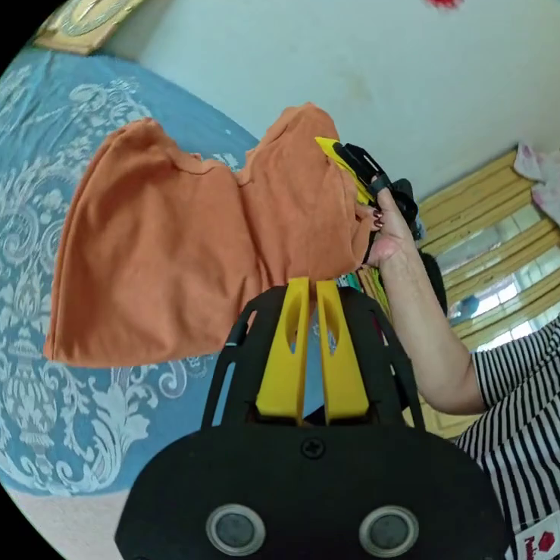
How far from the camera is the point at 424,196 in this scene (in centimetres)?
146.6

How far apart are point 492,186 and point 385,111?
3.836 ft

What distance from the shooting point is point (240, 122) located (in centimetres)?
77.6

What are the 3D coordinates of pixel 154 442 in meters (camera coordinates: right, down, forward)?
(-0.155, 0.183, 0.181)

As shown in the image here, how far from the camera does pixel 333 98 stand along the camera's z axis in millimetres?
741

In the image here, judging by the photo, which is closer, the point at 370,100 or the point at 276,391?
the point at 276,391

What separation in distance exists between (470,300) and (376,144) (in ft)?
4.262

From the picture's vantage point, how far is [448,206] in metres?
1.308

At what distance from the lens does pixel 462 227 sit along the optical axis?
121.3 centimetres

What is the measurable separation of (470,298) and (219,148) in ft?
5.913

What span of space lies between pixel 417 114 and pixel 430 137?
22.8 cm

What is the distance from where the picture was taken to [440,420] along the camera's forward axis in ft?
3.864

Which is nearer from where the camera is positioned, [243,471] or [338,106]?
[243,471]

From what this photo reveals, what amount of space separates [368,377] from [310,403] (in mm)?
396

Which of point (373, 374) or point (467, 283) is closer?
point (373, 374)

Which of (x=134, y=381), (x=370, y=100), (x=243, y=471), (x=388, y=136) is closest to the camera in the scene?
(x=243, y=471)

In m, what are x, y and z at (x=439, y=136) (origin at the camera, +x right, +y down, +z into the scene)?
(0.971, -0.941, 0.925)

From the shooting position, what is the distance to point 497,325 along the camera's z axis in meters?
1.000

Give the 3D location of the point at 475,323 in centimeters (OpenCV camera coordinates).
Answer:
(144.1, 32.0, 112.5)

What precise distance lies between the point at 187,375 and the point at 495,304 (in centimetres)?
186.5

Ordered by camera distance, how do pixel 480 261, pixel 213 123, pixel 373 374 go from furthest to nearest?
pixel 480 261
pixel 213 123
pixel 373 374

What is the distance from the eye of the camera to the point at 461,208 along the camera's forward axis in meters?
1.223

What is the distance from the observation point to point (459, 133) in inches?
34.64
